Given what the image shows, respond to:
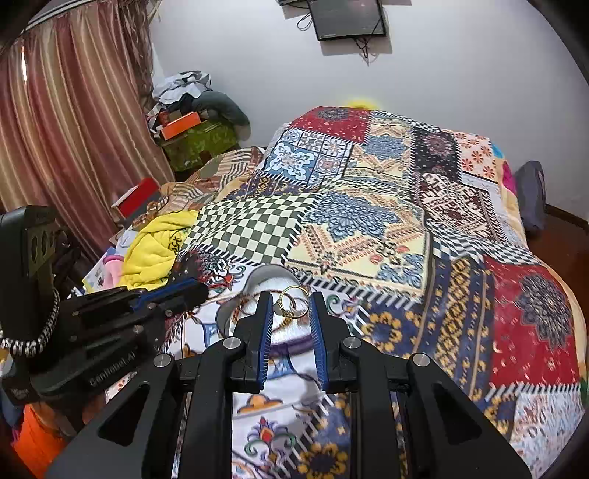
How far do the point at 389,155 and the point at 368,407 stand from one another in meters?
0.602

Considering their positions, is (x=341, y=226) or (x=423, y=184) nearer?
(x=341, y=226)

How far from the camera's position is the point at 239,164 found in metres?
1.009

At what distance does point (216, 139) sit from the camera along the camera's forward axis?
1.492m

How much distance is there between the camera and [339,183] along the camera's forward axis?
1.472 ft

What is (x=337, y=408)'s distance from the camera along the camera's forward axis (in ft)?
0.518

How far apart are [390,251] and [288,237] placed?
133 millimetres

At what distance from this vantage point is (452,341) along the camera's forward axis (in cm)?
16.8

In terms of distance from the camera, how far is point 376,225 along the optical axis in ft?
0.897

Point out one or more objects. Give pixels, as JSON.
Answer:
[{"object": "thin gold bangle", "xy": [295, 302]}]

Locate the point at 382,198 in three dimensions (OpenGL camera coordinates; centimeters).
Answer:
(16.4, 7.8, -36.5)

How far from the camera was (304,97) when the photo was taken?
1.256 m

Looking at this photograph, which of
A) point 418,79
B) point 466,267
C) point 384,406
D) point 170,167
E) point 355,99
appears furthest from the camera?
point 170,167

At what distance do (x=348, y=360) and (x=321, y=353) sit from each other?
0.033 ft

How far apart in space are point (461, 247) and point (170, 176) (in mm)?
1929

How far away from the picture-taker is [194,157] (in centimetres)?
143.0

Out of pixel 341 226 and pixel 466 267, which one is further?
pixel 341 226

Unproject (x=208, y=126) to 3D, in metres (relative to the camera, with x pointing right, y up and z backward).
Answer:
(-0.563, 0.831, -1.397)
